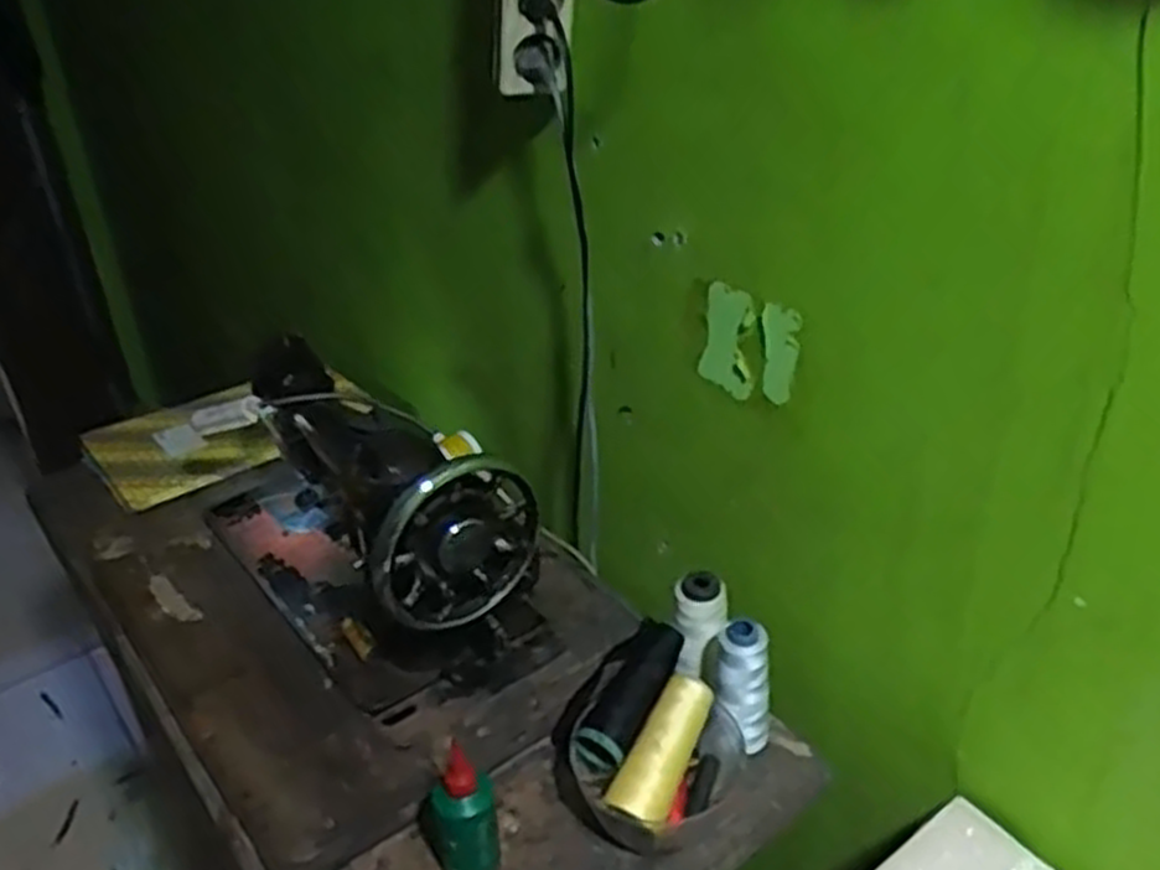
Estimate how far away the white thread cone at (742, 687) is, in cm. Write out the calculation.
Endpoints: (746, 619), (746, 754)
True size ≈ 10.2 cm
Apparent size = 754 - 619 = 135 px
Focal length ≈ 990 px
Distance from the camera = focal length × true size / apparent size = 990 × 10.2 / 135 = 74.8 cm
